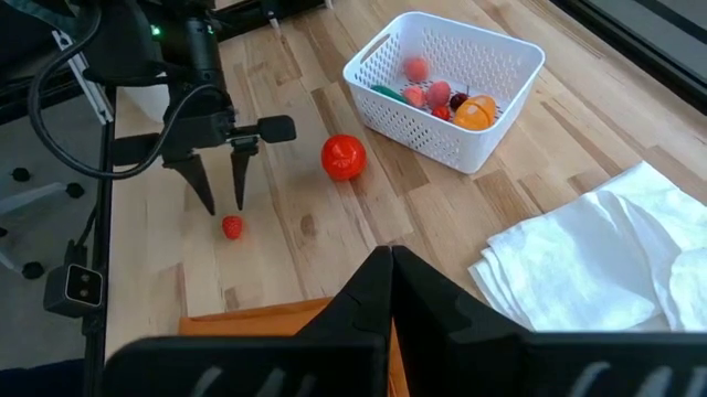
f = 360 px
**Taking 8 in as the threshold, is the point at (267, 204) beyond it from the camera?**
Yes.

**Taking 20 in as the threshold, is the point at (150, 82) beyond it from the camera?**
No.

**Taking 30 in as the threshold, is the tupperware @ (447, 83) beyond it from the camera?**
No.

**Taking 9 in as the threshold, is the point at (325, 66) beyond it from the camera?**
Yes.

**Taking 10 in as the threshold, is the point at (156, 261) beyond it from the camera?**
Yes.

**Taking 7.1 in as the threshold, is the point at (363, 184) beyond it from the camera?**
Yes.

